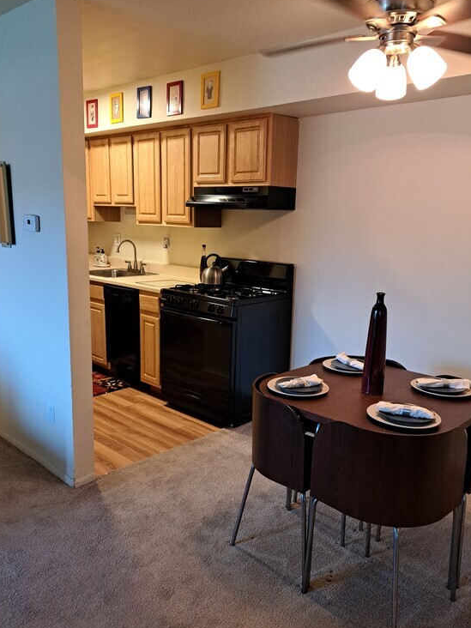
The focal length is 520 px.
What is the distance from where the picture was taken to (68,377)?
283 centimetres

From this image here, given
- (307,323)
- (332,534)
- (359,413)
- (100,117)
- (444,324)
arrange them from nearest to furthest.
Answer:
(359,413)
(332,534)
(444,324)
(307,323)
(100,117)

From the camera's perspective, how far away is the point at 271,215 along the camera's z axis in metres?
4.04

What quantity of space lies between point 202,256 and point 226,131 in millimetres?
1160

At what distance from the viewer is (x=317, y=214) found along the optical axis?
3.75 meters

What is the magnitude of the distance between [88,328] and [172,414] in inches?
54.8

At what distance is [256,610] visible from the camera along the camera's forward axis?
6.59ft

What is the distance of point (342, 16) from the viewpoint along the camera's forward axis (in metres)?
2.64

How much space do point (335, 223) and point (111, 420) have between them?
7.12 ft

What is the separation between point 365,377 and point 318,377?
0.81 ft

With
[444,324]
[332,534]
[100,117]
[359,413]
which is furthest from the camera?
[100,117]

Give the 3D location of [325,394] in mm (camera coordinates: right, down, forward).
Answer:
(385, 343, 2203)

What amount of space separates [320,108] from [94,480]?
8.88 feet

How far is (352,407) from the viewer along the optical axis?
2067mm

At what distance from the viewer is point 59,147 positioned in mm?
2601

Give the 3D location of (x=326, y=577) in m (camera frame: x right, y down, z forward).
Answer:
(0.39, 1.14, 2.21)

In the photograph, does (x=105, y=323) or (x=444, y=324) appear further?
(x=105, y=323)

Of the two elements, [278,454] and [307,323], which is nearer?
[278,454]

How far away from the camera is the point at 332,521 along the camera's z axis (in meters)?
2.64

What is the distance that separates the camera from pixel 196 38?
3.07 m

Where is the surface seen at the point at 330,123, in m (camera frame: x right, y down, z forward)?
(0.66, -1.31, 3.60)

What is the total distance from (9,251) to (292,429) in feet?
6.77

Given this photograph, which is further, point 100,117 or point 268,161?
point 100,117
